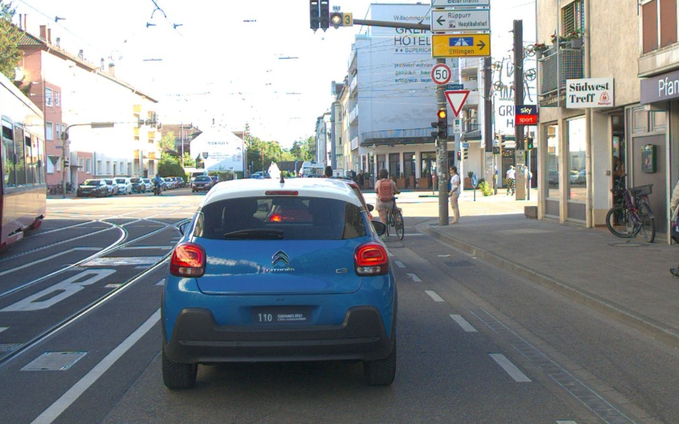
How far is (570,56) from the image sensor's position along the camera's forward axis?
18.9m

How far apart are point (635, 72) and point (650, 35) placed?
2.13 meters

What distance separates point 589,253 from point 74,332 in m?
8.76

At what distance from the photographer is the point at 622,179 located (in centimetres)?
1610

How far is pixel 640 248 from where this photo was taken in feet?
46.0

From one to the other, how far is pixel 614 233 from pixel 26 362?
1296cm

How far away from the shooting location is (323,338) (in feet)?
18.2

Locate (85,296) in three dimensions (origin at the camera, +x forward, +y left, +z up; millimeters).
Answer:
(10564, 3223, -1021)

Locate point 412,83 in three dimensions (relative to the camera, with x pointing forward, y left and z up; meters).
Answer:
(73.70, -6.62, 11.17)

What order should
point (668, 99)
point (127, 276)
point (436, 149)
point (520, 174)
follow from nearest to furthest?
point (127, 276), point (668, 99), point (520, 174), point (436, 149)

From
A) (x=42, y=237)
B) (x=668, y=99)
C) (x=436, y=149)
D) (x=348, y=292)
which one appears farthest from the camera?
(x=436, y=149)

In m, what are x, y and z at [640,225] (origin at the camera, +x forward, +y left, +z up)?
(15.63, -5.83, -0.26)

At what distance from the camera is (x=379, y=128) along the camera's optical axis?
73646 millimetres

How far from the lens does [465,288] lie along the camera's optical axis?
11.3 m

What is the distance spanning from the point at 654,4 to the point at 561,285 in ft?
19.6

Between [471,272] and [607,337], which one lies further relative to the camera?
[471,272]

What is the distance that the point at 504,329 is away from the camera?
27.5ft

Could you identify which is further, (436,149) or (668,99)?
(436,149)

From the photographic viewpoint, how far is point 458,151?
5809cm

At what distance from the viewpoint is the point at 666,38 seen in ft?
44.0

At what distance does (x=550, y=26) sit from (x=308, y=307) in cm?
1814

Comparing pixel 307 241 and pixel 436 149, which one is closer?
pixel 307 241

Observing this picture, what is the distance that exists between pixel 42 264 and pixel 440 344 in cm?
916
